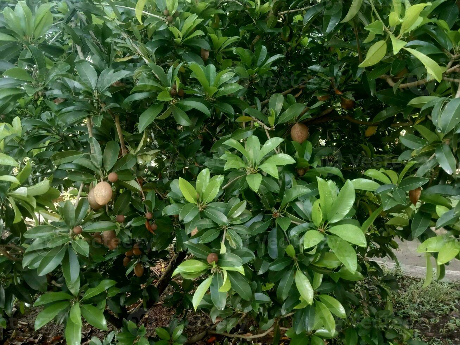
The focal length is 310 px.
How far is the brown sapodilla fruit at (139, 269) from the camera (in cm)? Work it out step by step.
Edge pixels: (139, 262), (139, 277)
Actual size: about 6.9 cm
Size in pixels = 277 - 262 = 15 px
Distance from the camera = focal length * actual size / size in pixels = 310 * 6.9 / 15 = 142.6 cm
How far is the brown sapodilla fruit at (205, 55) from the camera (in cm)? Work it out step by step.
Edge pixels: (204, 49), (204, 61)
Actual size: about 4.8 cm
Size in pixels = 61 - 49 = 12 px
Distance from the camera = focal length * actual size / size in pixels = 310 * 4.8 / 12 = 124.0 cm
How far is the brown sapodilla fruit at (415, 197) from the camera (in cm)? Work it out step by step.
Edge pixels: (415, 188), (415, 205)
Actual size: about 4.4 cm
Size in pixels = 205 - 188 = 17 px
Distance from the camera = focal length * actual size / size in pixels = 310 * 4.4 / 17 = 80.2 cm
